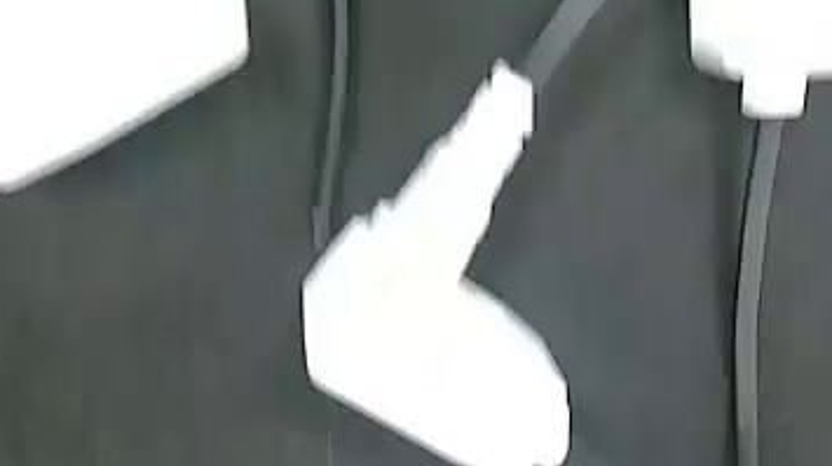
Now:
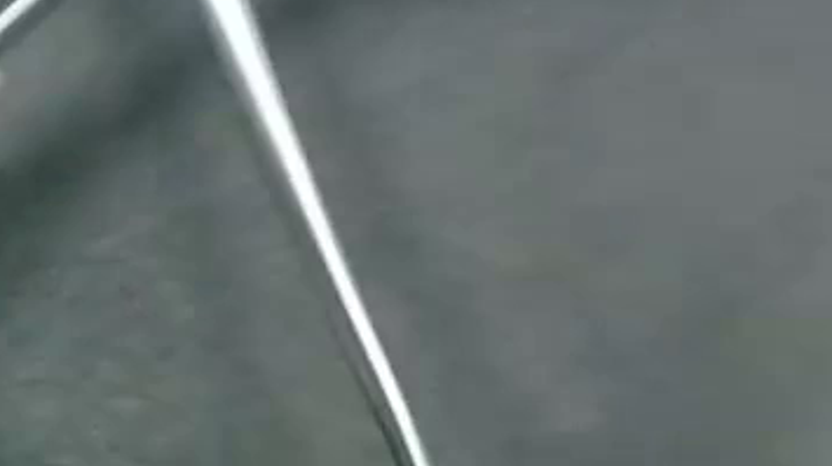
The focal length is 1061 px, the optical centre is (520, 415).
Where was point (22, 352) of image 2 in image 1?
[538, 311]
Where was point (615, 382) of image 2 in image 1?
out of view
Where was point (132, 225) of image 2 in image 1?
[630, 259]
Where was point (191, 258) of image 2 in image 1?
[650, 289]
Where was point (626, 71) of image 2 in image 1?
out of view
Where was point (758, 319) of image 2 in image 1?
out of view
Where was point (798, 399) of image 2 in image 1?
out of view
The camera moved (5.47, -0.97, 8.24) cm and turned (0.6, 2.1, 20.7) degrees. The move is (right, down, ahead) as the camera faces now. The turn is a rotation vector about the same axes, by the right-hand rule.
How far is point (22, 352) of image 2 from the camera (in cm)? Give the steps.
Same point in image 1: (538, 311)
Lens distortion: small
Without the rotation = (538, 311) rotated by (-0.6, -2.1, -20.7) degrees = (464, 329)
Parallax in x = 464 - 22 = 442 px
Pixels from centre = 464 - 520 = -56 px
Depth = (focal length * move right - pixels from centre * move ahead) / parallax = (1061 * 5.47 - (-56) * 8.24) / 442 = (5803.67 - (-461.44)) / 442 = 6265.11 / 442 = 14.2 cm
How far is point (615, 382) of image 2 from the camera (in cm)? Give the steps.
Same point in image 1: out of view, so can't triangulate
Estimated depth ≈ 18.3 cm
